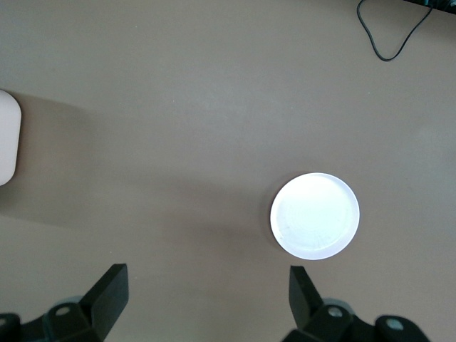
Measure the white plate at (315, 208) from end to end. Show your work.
Actual span ≈ 18.6 cm
Endpoints: (271, 216), (359, 216)
Span in pixels = 359 − 271 = 88 px
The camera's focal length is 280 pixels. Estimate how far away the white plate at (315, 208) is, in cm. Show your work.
Distance from the camera = focal length × actual span / span in pixels = 280 × 18.6 / 88 = 59.2 cm
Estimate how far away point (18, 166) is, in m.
0.575
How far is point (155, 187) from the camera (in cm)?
58.1
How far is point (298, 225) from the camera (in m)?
0.587
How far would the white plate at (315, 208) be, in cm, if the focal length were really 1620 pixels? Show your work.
Distance from the camera = focal length × actual span / span in pixels = 1620 × 18.6 / 88 = 342.4 cm
